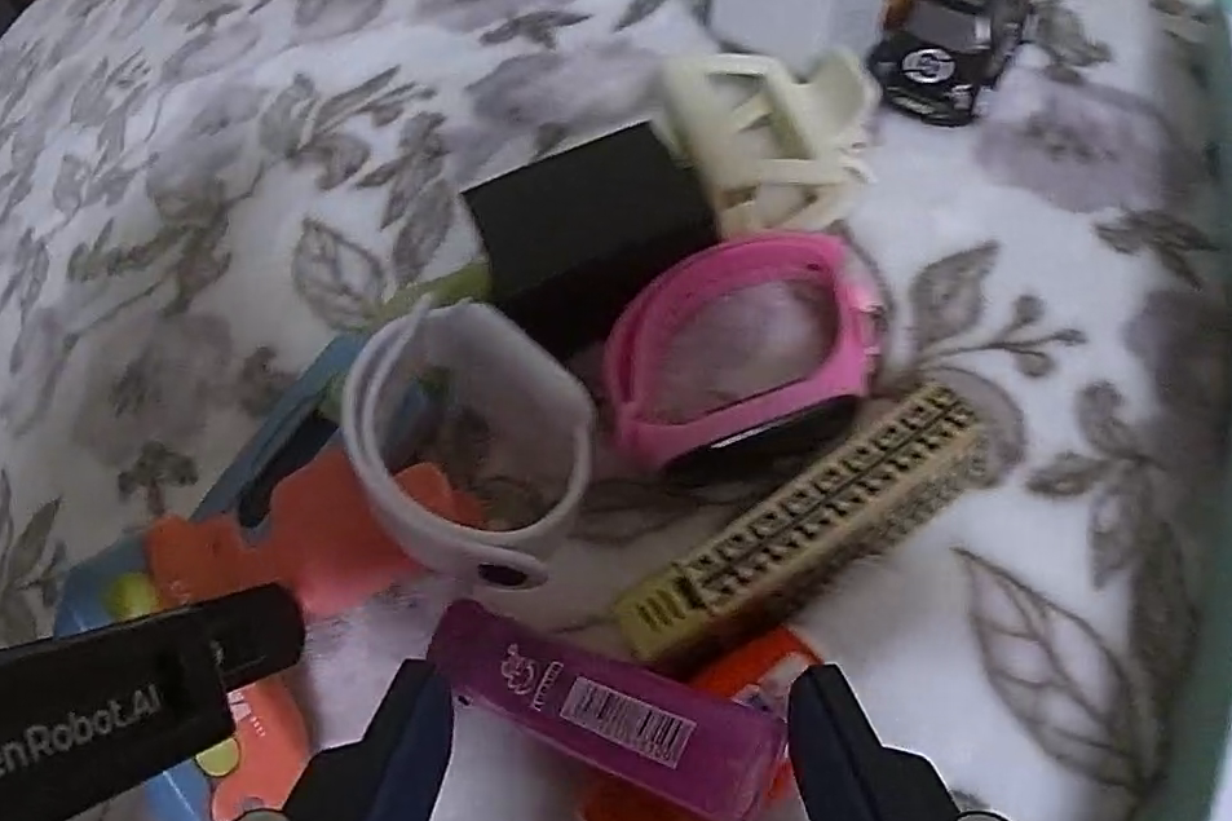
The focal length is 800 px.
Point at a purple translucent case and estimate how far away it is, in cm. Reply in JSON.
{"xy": [701, 751], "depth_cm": 12.5}
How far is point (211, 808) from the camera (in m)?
0.149
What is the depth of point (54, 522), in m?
0.220
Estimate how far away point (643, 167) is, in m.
0.176
